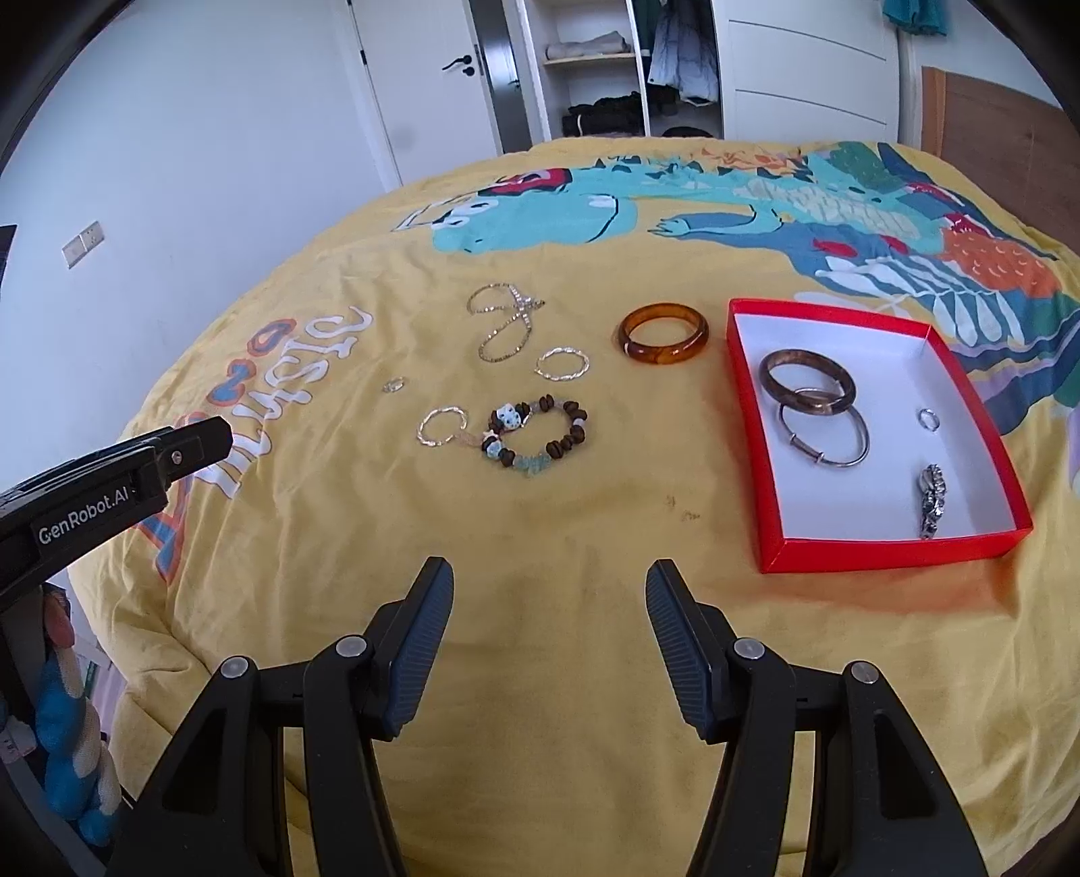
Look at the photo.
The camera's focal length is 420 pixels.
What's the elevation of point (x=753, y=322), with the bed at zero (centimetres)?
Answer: Approx. 1.7 cm.
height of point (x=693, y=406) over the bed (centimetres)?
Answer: Approx. 0.0 cm.
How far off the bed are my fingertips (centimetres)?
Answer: Approx. 7.4 cm.
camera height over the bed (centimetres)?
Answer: Approx. 19.7 cm.
